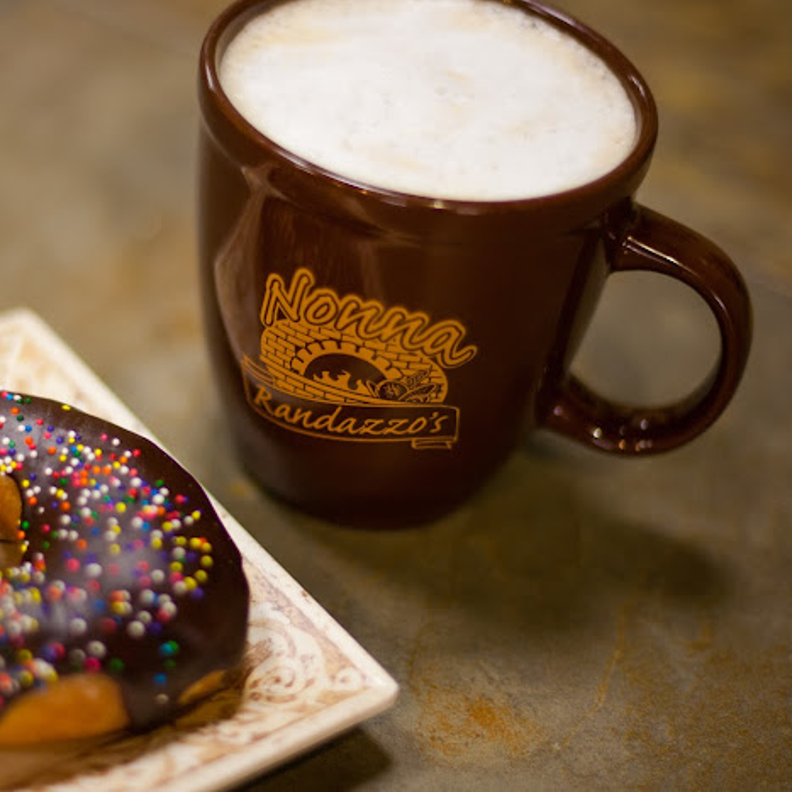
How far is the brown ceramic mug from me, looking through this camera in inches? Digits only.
13.5

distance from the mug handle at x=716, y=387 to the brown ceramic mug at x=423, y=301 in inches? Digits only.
2.8

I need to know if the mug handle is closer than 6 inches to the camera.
Nope.

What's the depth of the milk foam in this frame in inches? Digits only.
14.4

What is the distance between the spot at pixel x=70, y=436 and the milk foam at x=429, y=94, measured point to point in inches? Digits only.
3.9

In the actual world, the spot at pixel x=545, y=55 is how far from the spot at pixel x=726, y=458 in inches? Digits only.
4.4

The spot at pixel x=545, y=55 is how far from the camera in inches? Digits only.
15.0

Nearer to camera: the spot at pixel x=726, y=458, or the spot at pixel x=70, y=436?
spot at pixel x=70, y=436

